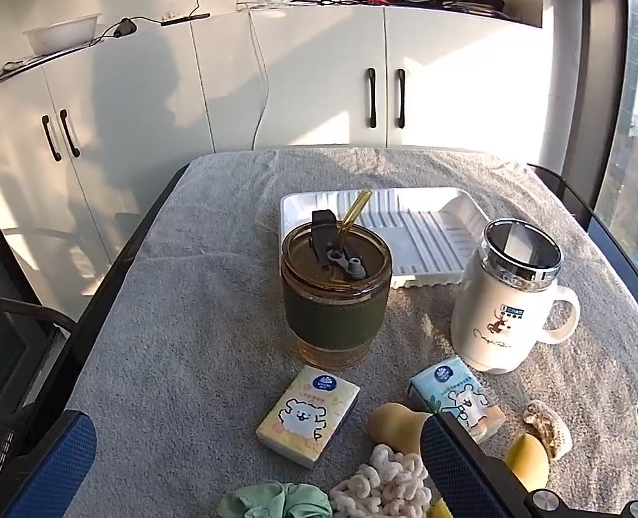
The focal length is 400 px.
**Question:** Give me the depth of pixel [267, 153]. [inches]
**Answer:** 30.0

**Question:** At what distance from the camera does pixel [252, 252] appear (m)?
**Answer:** 0.496

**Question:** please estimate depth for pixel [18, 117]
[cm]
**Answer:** 75.1

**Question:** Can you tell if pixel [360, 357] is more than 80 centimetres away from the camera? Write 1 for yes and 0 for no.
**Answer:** 0

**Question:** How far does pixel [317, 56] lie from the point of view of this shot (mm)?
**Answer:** 727

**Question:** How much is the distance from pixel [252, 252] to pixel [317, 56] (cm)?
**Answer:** 47.3

